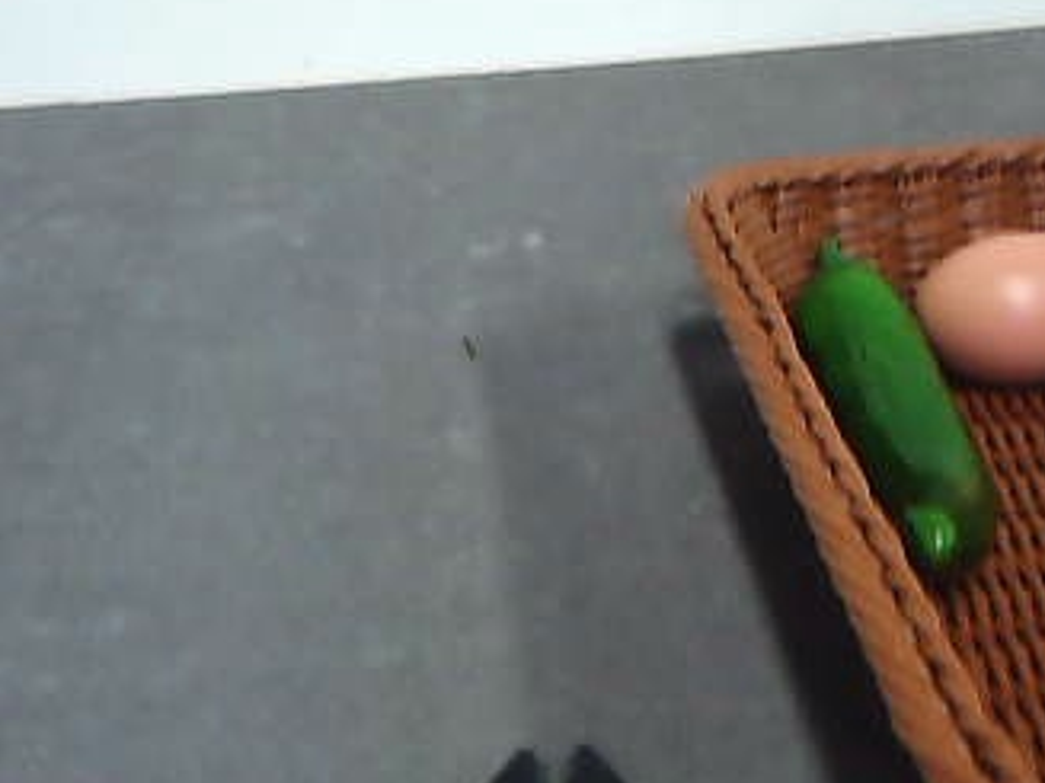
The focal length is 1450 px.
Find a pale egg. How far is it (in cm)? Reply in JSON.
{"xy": [1021, 305], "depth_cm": 42.9}
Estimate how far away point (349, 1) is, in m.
0.731
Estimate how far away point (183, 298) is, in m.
0.550
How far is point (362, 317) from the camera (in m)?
0.529
